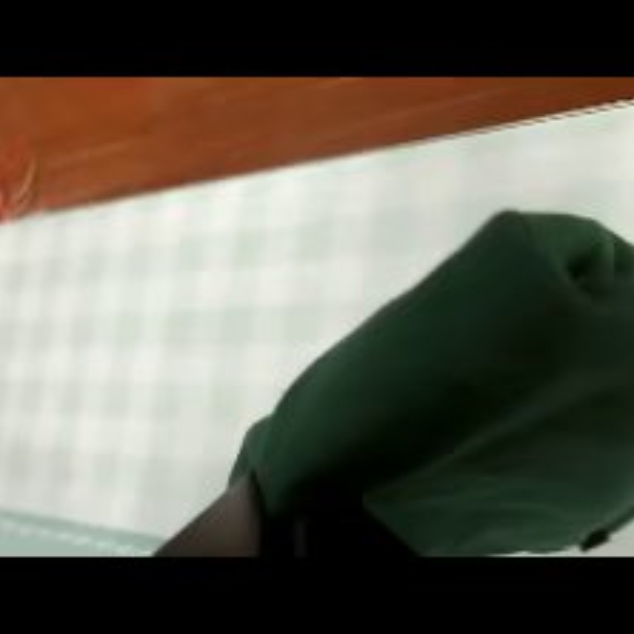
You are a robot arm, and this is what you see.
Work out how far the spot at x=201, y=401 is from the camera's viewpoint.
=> 669 mm
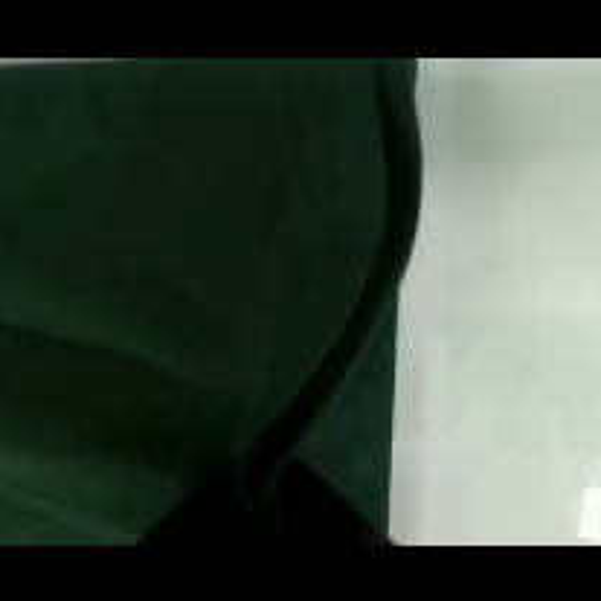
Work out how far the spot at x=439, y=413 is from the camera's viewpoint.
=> 205 mm
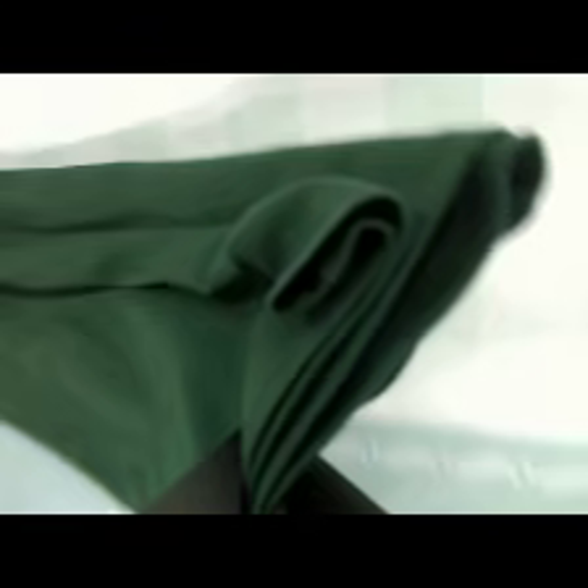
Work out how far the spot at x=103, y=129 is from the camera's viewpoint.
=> 353 mm
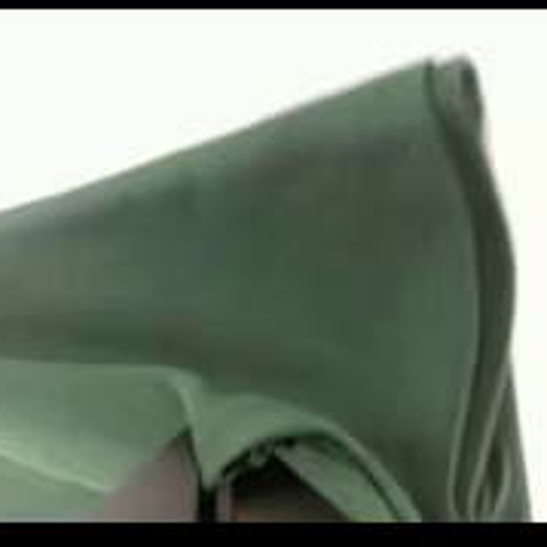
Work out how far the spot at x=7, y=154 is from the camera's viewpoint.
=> 333 mm
